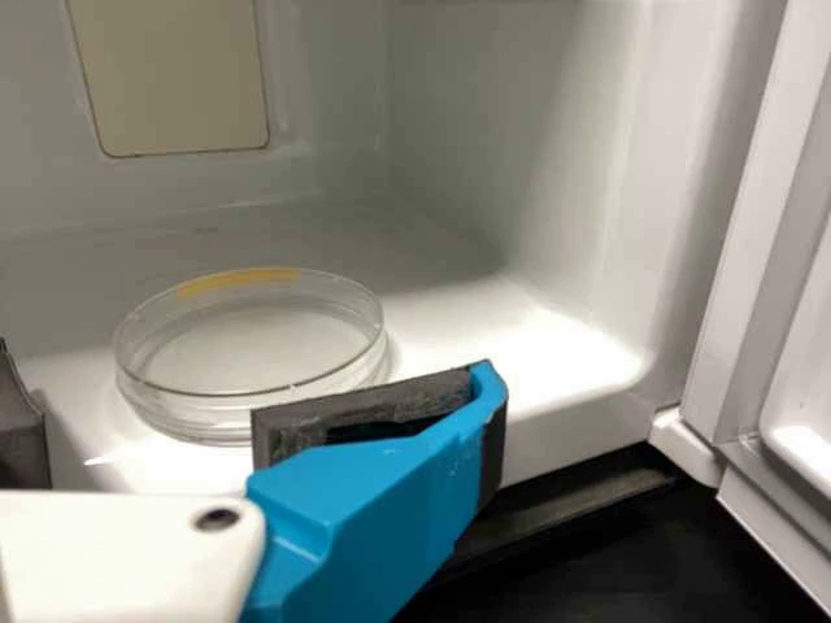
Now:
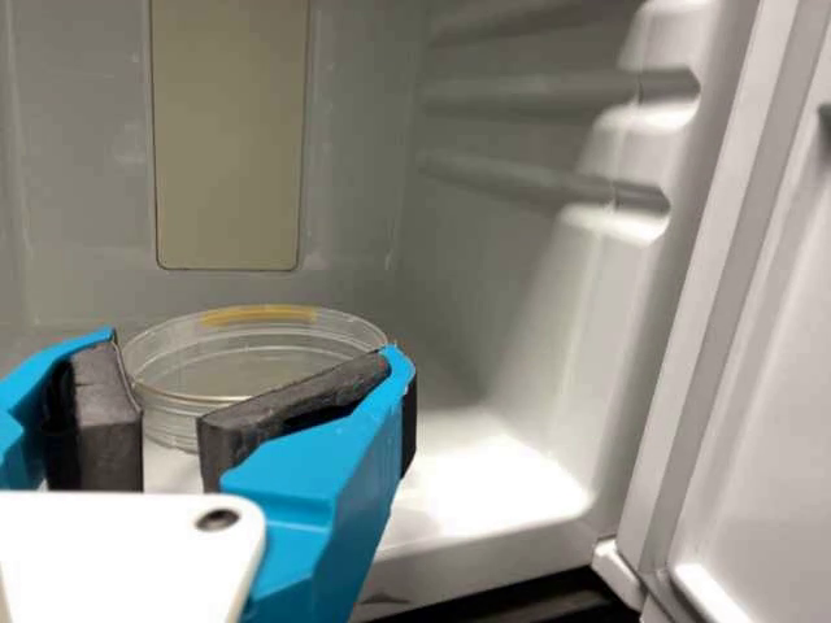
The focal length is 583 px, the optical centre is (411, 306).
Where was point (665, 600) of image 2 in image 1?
[752, 470]
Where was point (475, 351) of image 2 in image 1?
[488, 213]
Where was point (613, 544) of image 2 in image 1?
[676, 413]
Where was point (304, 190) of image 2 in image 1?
[264, 46]
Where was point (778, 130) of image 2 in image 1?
out of view
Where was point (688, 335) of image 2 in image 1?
[786, 123]
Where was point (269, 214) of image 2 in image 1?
[226, 81]
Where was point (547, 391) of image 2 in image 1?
[583, 242]
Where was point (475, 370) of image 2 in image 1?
[490, 237]
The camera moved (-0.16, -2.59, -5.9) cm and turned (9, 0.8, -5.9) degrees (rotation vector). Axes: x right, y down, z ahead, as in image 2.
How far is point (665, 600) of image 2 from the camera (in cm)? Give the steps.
Match in image 1: (752, 470)
Lens distortion: small
Corrected for the turn = (752, 470) rotated by (-9, -0.8, 5.9) degrees = (738, 609)
Disparity in x = 738 - 665 = 73 px
Pixels from centre = 738 - 411 = 327 px
Depth = (focal length · move right - pixels from centre · move ahead) / disparity = (583 · (-0.16) - 327 · (-5.9)) / 73 = (-93.28 - (-1929.3)) / 73 = 1836.02 / 73 = 25.2 cm
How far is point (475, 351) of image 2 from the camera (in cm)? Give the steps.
Match in image 1: (488, 213)
Lens distortion: small
Corrected for the turn = (488, 213) rotated by (-9, -0.8, 5.9) degrees = (483, 313)
Disparity in y = 313 - 351 = -38 px
Pixels from centre = 313 - 306 = 7 px
Depth = (focal length · move down - pixels from centre · move ahead) / disparity = (583 · (-2.59) - 7 · (-5.9)) / (-38) = (-1509.97 - (-41.3)) / (-38) = -1468.67 / (-38) = 38.6 cm
